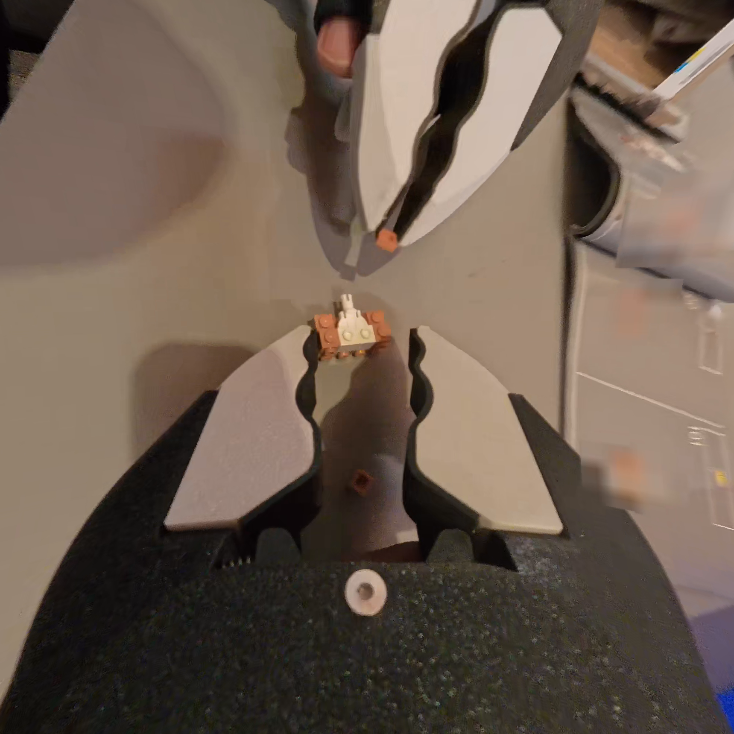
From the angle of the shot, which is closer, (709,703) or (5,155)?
(709,703)

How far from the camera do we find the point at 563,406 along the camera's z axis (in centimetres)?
18.9

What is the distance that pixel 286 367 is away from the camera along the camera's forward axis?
10.2 cm

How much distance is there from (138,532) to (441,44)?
0.152 metres

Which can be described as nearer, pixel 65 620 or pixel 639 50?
pixel 65 620

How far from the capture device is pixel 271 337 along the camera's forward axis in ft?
0.496

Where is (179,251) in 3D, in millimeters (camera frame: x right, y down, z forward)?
(-82, -51, 148)

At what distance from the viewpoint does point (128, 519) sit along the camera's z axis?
6.3 centimetres

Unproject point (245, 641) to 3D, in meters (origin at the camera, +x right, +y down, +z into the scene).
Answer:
(-0.016, 0.035, 0.046)

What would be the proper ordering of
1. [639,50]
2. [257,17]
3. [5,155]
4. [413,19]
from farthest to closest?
[639,50] → [257,17] → [5,155] → [413,19]

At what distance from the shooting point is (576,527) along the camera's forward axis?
64mm

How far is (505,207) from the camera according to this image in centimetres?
21.6

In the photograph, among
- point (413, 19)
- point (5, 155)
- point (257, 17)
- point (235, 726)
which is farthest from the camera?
point (257, 17)

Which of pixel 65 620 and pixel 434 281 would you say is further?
pixel 434 281

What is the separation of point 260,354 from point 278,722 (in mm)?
83

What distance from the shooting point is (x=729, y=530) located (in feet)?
0.656

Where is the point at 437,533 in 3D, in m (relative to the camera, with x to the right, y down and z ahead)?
(0.015, 0.035, 0.075)

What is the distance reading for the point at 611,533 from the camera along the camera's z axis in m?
0.063

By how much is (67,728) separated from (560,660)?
0.058m

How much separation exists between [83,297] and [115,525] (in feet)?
0.367

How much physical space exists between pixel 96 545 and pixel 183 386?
0.277 ft

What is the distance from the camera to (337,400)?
15.3 cm

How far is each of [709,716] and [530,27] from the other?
0.576 ft
